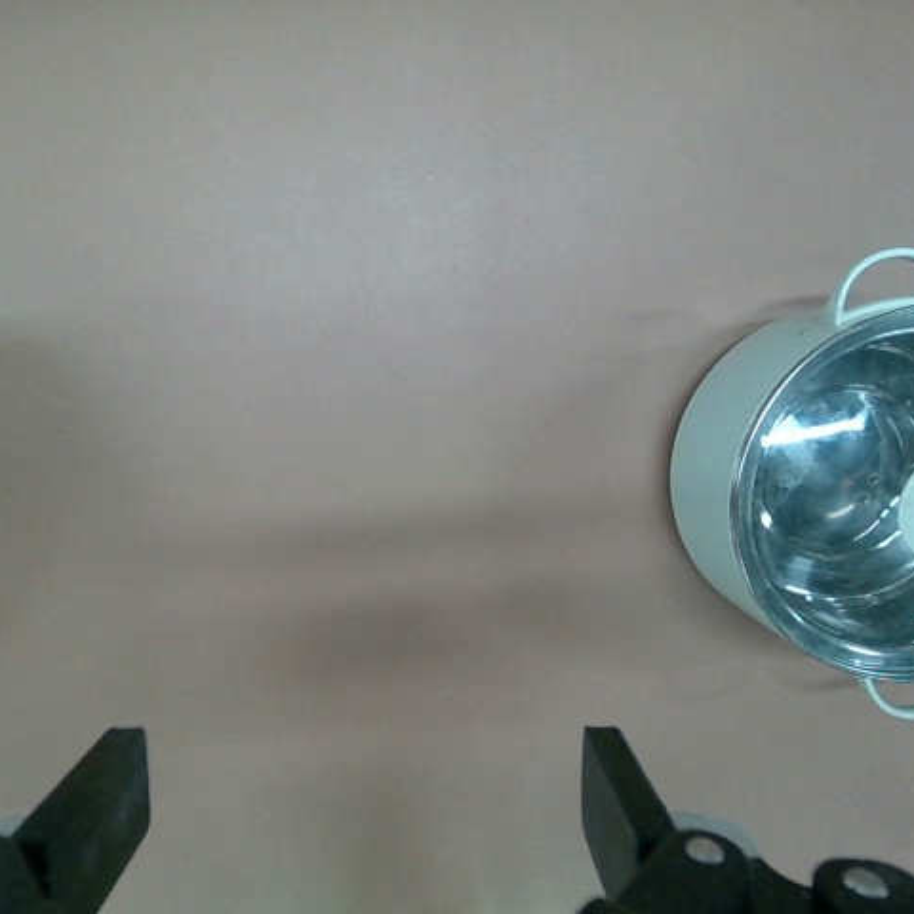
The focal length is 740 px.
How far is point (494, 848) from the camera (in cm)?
63.5
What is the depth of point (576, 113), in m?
0.54
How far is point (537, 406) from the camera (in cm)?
57.7
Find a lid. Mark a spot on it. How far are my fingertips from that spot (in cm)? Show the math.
Where the fingertips would meet: pixel (367, 744), depth ≈ 16.4 cm
Lid: pixel (888, 591), depth ≈ 54.7 cm
Forward = object depth - fingertip depth = 54.7 - 16.4 = 38.3 cm
Right of the fingertips ≈ 36.5 cm
Down from the fingertips ≈ 3.2 cm
Distance = √(forward² + right² + down²) = √(38.3² + 36.5² + 3.2²) = 53.0 cm
